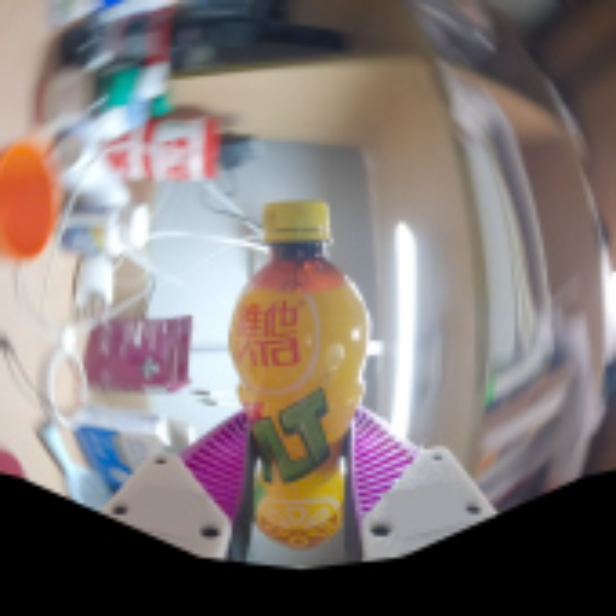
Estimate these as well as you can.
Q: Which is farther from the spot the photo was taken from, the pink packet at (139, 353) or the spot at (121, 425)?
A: pink packet at (139, 353)
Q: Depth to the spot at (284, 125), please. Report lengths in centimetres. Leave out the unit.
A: 47.2
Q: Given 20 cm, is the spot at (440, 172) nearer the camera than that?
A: nope
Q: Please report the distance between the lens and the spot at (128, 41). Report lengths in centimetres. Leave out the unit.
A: 23.8
